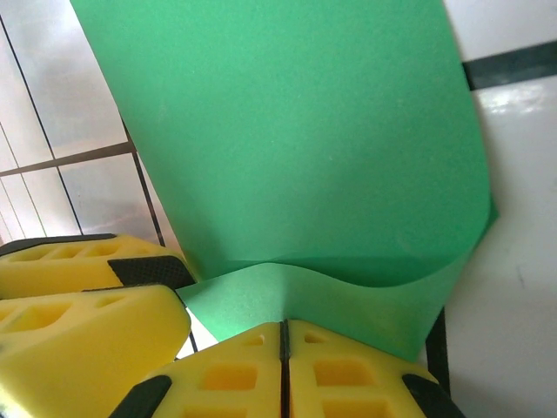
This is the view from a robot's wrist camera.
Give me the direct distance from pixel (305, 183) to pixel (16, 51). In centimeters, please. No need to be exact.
~19 centimeters
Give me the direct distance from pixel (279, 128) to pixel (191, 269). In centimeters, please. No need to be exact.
~7 centimeters
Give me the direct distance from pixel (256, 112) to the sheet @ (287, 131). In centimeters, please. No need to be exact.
~1 centimeter
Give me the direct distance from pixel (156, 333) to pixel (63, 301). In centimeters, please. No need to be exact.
~2 centimeters
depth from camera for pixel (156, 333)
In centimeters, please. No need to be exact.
~8 centimeters
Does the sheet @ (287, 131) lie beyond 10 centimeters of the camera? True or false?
False
